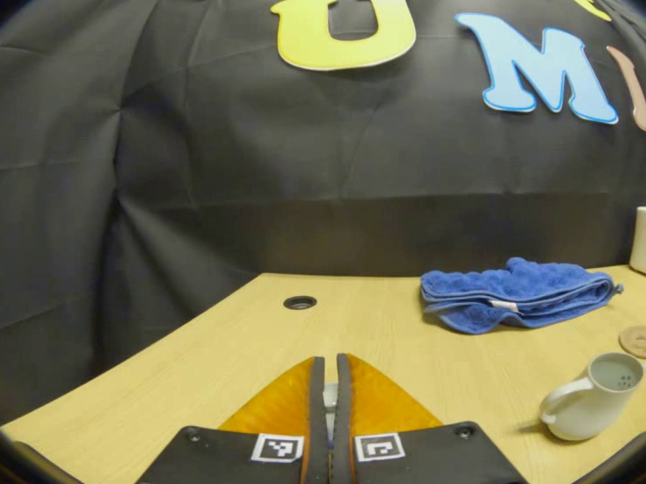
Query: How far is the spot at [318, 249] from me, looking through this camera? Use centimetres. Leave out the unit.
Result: 58.6
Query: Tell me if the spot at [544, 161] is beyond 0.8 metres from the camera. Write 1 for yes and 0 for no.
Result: 0
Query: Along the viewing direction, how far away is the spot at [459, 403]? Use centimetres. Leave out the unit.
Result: 19.8
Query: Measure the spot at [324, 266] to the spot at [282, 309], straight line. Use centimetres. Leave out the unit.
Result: 17.9
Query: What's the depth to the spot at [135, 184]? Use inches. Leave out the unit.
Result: 22.6
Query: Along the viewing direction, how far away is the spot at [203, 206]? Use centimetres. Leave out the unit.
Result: 59.2
